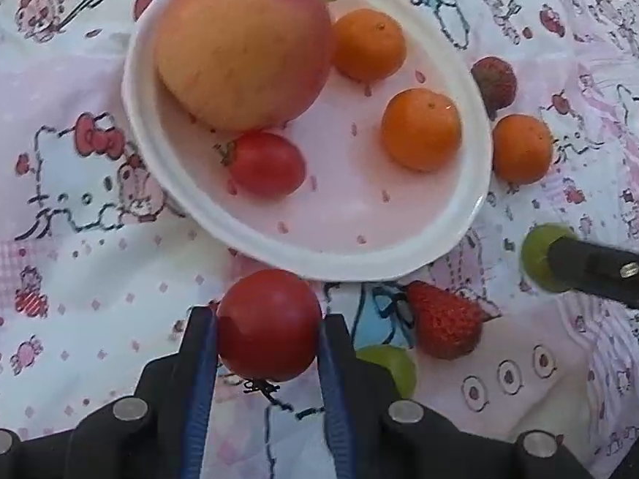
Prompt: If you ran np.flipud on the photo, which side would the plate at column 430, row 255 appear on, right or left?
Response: right

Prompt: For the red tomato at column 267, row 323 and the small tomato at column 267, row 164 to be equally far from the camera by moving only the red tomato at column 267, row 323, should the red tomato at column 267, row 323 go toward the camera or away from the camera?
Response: away from the camera

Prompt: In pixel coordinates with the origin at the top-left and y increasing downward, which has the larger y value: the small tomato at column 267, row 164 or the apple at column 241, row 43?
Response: the small tomato

